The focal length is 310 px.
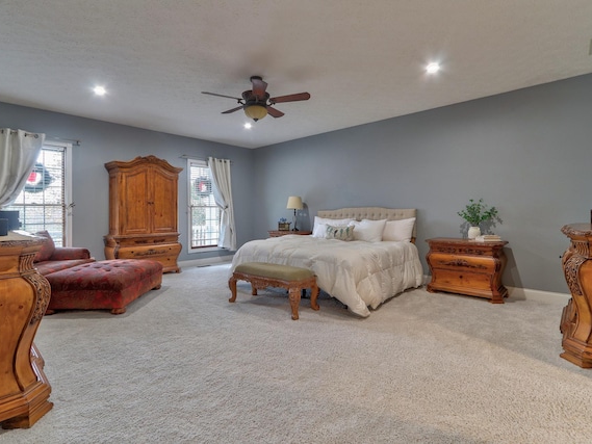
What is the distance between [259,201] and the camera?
7.68m

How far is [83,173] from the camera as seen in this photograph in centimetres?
513

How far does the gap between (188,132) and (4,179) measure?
2.98 metres

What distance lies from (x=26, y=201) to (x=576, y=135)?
756 centimetres

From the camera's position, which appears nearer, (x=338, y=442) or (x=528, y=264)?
(x=338, y=442)

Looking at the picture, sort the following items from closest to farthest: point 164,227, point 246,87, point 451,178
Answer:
point 246,87 < point 451,178 < point 164,227

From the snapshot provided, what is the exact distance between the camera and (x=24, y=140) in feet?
14.5

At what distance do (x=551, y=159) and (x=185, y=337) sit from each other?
186 inches

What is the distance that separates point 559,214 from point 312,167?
4.02 m

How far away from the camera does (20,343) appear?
5.00 feet

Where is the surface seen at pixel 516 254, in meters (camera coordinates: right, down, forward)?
(2.92, 0.43, 4.28)

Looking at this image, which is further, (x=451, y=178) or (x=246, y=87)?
(x=451, y=178)

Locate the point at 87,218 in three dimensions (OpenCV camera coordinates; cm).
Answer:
(-355, -5, 518)

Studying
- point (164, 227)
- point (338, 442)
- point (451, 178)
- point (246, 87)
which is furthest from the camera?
point (164, 227)

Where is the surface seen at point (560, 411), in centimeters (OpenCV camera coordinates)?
(143, 103, 176)

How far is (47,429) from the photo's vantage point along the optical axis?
5.00 ft

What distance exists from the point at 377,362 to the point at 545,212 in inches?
130

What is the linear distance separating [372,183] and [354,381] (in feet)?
13.7

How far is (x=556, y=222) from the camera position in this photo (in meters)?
4.00

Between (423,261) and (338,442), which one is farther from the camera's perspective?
(423,261)

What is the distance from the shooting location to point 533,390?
6.46 ft

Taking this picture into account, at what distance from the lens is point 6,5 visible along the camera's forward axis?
7.59ft

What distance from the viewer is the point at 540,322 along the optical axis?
321cm
